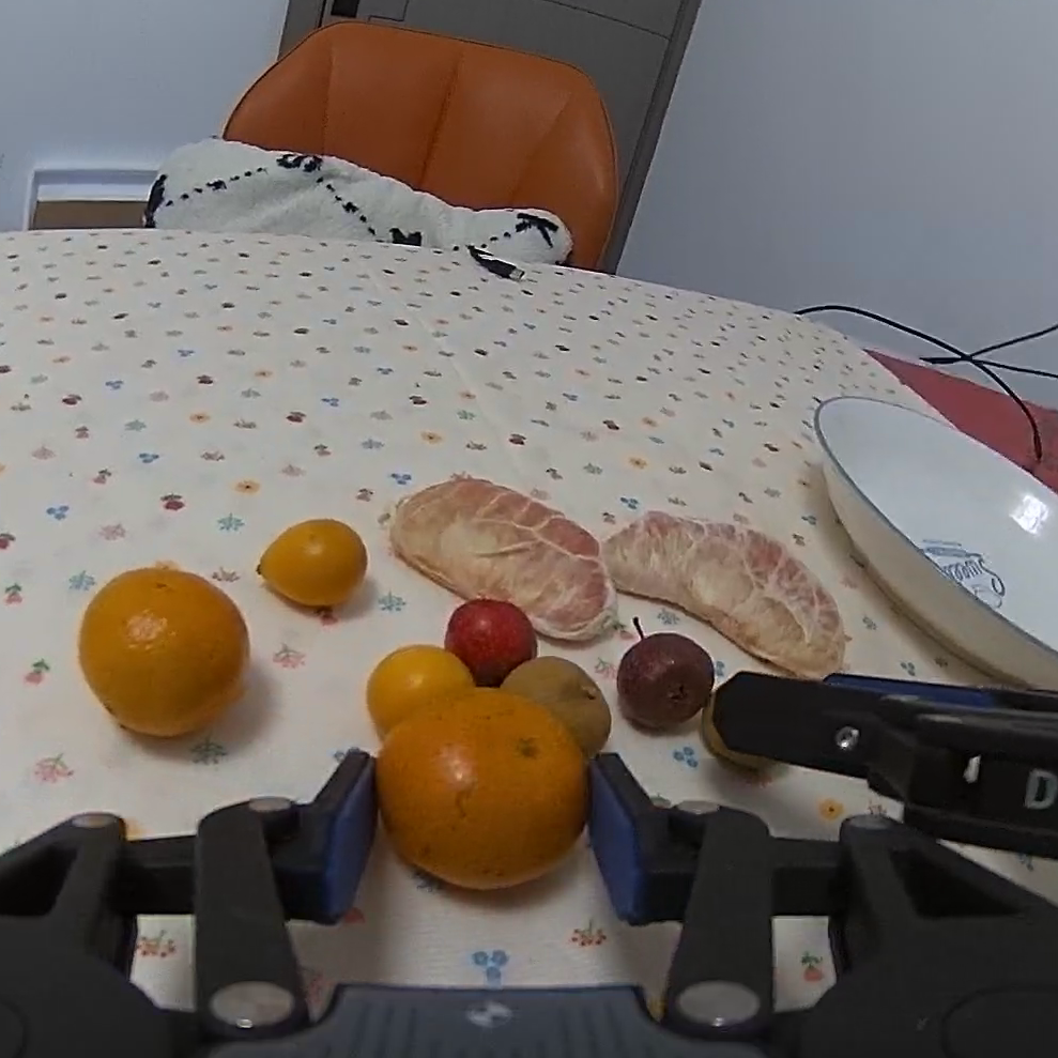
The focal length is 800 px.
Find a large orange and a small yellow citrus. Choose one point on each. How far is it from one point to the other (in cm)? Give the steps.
Large orange: at (484, 785), depth ≈ 13.9 cm
Small yellow citrus: at (312, 565), depth ≈ 20.5 cm
Difference across the image ≈ 6.1 cm
Depth difference = 20.5 - 13.9 = 6.6 cm
Distance = sqrt(difference across the image^2 + depth difference^2) = sqrt(6.1^2 + 6.6^2) = 9.0 cm
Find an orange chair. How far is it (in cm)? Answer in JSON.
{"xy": [431, 124], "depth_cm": 85.4}
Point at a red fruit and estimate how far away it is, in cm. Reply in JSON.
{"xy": [489, 640], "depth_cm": 19.2}
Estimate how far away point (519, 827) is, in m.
0.139
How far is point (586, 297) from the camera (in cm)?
49.8
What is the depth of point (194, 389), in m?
0.291
